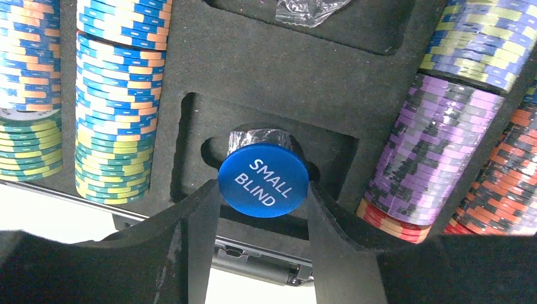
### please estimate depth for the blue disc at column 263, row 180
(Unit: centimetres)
Roughly 14.1 centimetres

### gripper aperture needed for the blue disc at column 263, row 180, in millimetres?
Roughly 46 millimetres

